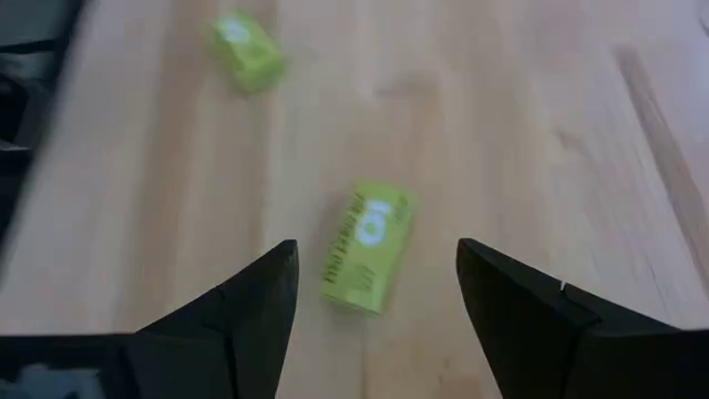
1. the green staple box at (374, 226) less than 2 centimetres from the end effector fingertips
Yes or no?
no
2. To get my fingers lined up with the small yellow-green box at (249, 53), which way and how far do I move sideways?
left by 6.6 centimetres
3. which way in the cam pic up or down so the jaws face the small yellow-green box at (249, 53)
up
4. How much more forward travel do the fingers need to be level with the small yellow-green box at (249, 53)?
about 11.5 centimetres
